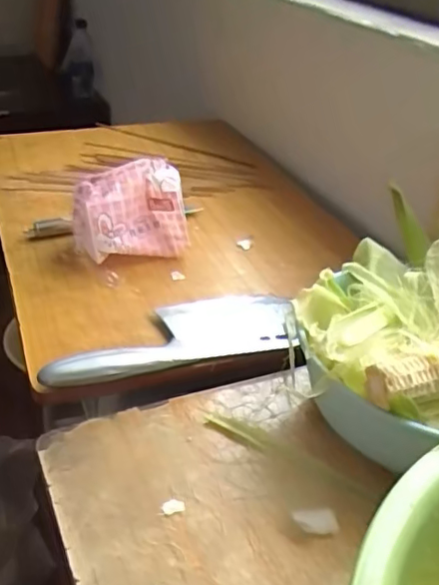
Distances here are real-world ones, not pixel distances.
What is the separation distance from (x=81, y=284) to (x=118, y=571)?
27.6cm

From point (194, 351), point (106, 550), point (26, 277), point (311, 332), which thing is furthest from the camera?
point (26, 277)

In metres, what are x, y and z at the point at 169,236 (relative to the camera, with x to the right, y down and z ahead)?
(-0.049, -0.052, 0.562)

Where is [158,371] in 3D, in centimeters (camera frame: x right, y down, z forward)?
(-4.8, 6.2, 44.7)

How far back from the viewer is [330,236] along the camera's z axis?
63.4 cm

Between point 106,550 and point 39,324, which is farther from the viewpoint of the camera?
point 39,324

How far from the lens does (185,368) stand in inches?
18.06

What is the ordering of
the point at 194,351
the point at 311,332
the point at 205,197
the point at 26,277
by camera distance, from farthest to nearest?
the point at 205,197
the point at 26,277
the point at 194,351
the point at 311,332

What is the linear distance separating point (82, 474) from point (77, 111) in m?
0.877

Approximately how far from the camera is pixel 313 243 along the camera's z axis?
0.621 m

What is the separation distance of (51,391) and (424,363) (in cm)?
25.5

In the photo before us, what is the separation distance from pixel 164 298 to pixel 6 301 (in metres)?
0.845

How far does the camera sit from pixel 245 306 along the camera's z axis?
523 mm

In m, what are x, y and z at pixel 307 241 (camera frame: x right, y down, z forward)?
(0.091, -0.051, 0.623)

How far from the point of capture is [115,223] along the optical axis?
513 mm

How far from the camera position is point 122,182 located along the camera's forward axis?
1.684 feet

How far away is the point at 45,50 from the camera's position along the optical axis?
1.032m

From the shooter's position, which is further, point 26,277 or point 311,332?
point 26,277

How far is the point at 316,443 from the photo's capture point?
1.393 ft

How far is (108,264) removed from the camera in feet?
1.816

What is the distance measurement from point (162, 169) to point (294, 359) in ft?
0.679

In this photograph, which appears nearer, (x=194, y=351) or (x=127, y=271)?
(x=194, y=351)

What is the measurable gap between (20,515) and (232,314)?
68.4 centimetres
